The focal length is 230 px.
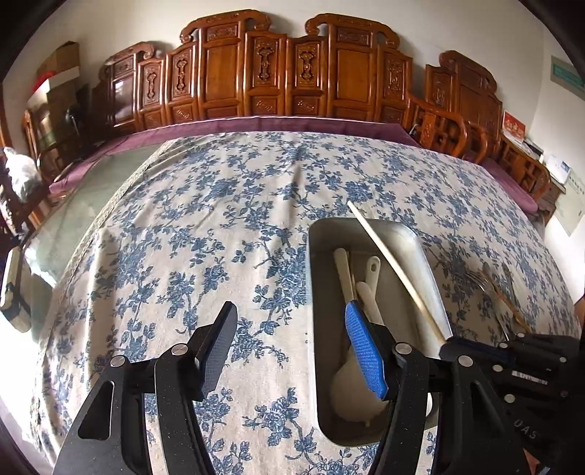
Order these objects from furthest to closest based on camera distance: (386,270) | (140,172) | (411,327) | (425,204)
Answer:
(140,172)
(425,204)
(386,270)
(411,327)

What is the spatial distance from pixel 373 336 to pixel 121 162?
723mm

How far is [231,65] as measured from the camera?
879 mm

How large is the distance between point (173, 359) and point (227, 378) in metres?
0.130

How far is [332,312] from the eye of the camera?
21.9cm

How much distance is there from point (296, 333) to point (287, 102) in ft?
3.850

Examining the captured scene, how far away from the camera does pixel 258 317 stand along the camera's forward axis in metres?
0.216

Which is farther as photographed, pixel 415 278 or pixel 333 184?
pixel 333 184

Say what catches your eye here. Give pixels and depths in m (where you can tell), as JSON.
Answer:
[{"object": "fork", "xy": [486, 289]}, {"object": "metal tray", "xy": [412, 251], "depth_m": 0.223}, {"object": "bare glass strip", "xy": [73, 227]}]

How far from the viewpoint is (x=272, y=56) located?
85.3 cm

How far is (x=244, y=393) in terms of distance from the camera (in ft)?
0.540

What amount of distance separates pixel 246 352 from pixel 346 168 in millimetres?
373

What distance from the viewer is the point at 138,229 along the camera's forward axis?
29.3cm

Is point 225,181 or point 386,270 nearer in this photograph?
point 386,270

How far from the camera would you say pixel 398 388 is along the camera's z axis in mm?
61

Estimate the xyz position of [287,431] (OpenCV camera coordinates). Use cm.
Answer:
(-0.4, 15.3, 14.2)

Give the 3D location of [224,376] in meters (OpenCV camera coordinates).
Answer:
(-0.061, 0.116, 0.173)

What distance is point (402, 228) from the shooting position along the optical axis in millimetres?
231
